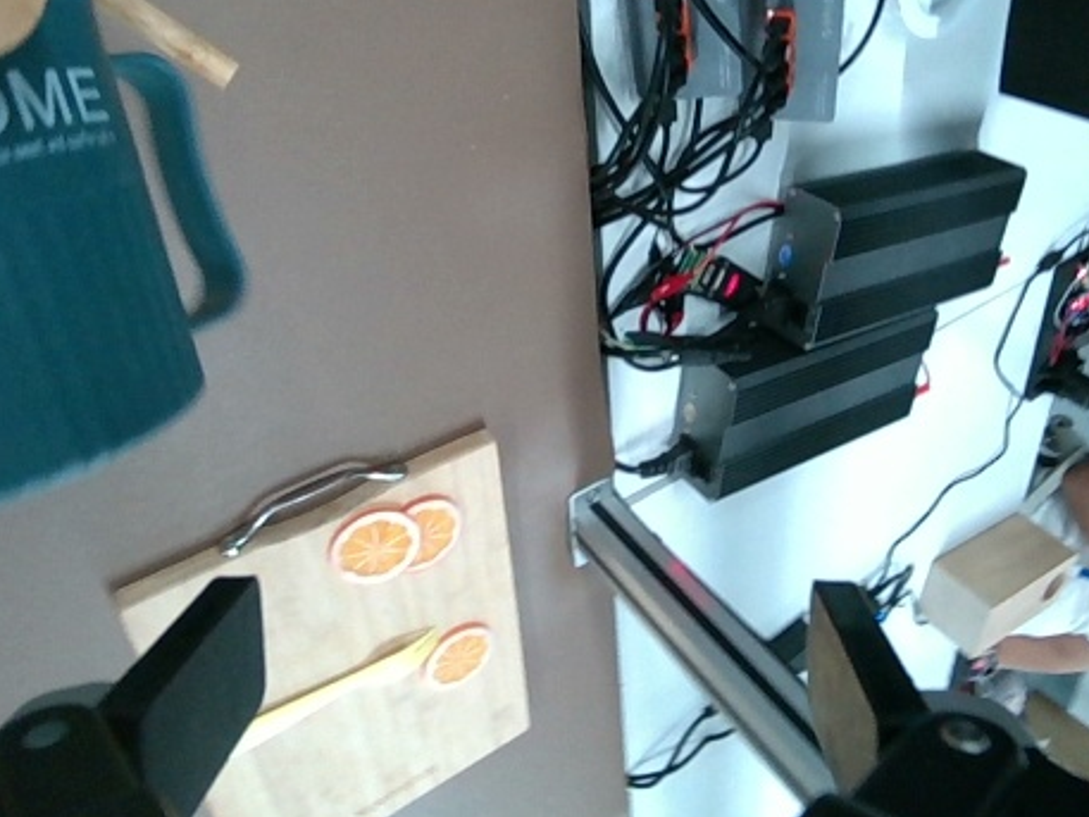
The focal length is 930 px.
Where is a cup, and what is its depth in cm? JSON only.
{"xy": [5, 320], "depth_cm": 13.2}
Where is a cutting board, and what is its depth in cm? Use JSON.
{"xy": [365, 756], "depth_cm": 67.6}
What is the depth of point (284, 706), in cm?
60.1
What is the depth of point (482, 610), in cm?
67.8
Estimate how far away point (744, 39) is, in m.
0.57
